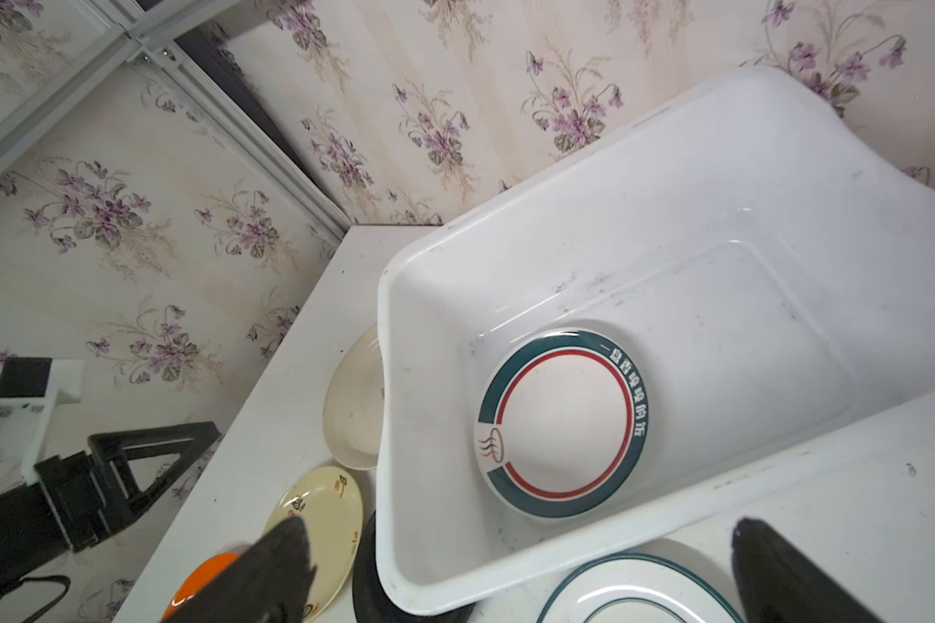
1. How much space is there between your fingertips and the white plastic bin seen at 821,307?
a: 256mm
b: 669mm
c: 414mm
c: 414mm
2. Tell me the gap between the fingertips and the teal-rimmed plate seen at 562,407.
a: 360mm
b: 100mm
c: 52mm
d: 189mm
a: 360mm
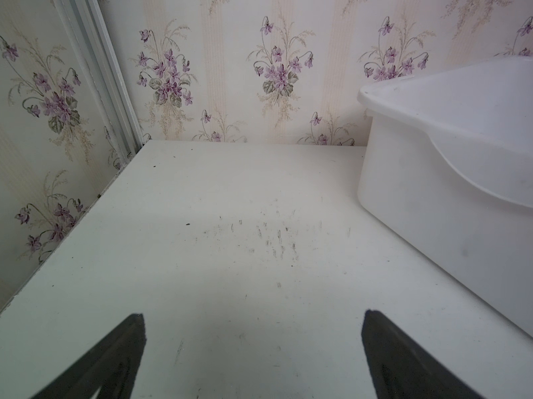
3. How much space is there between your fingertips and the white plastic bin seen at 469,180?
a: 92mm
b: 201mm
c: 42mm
b: 201mm
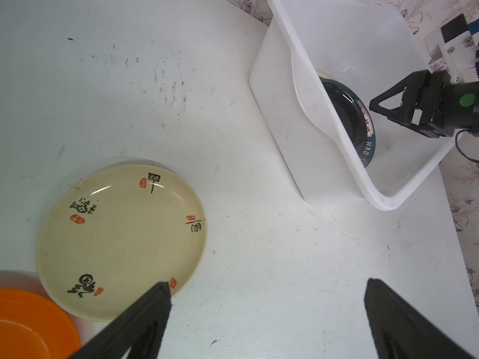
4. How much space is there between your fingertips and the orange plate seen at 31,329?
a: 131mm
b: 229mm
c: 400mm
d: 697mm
b: 229mm
